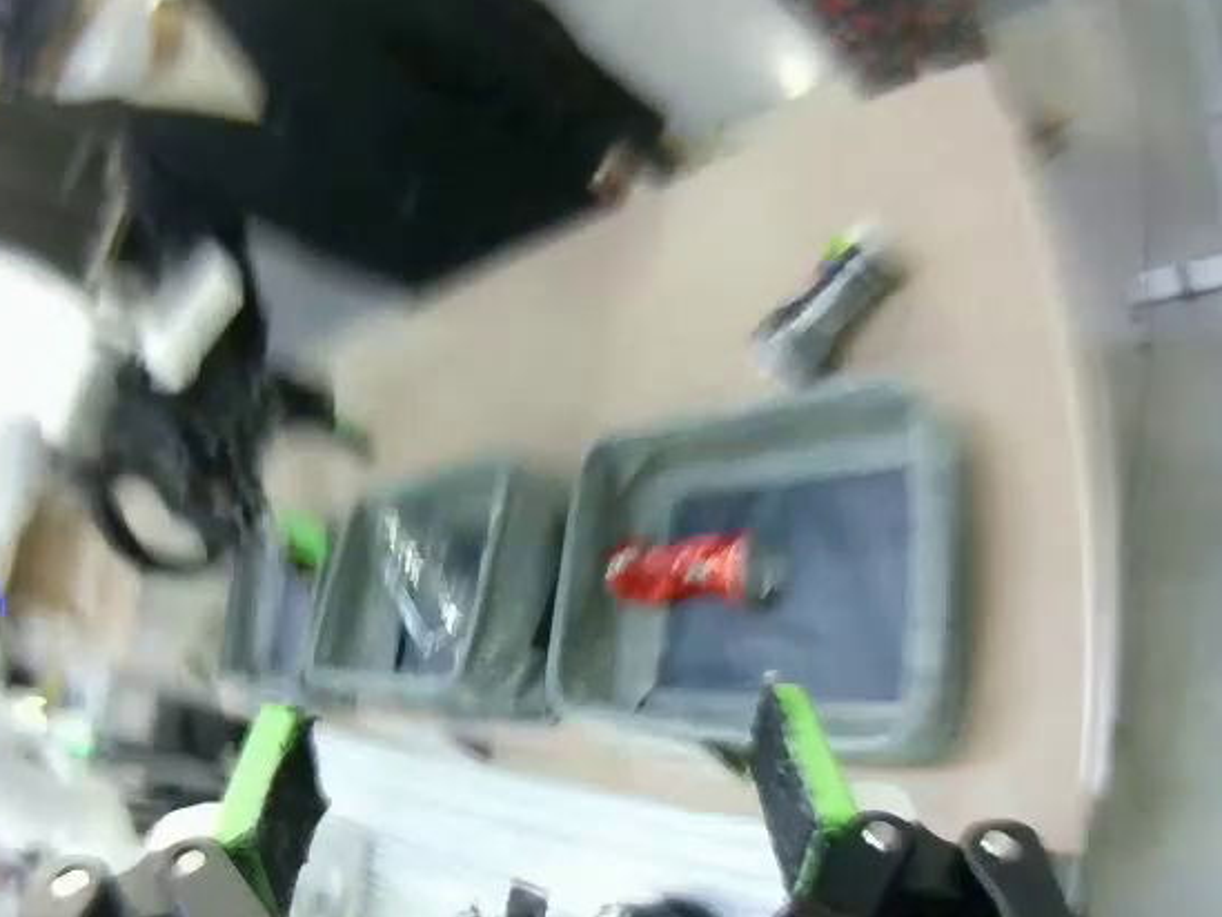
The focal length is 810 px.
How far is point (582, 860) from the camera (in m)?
0.794
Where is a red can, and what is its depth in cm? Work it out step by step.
Location: (686, 568)
Edge pixels: (606, 572), (775, 567)
Size in the image = sqrt((775 - 606)**2 + (572 - 567)**2) = 169 px
Physical size ~ 12.8 cm
Distance from the camera = focal length * physical size / size in the image = 810 * 12.8 / 169 = 61.3 cm
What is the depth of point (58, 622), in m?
2.337
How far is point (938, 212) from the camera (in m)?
0.533
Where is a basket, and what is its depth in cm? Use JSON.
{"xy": [938, 579], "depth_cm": 42.8}
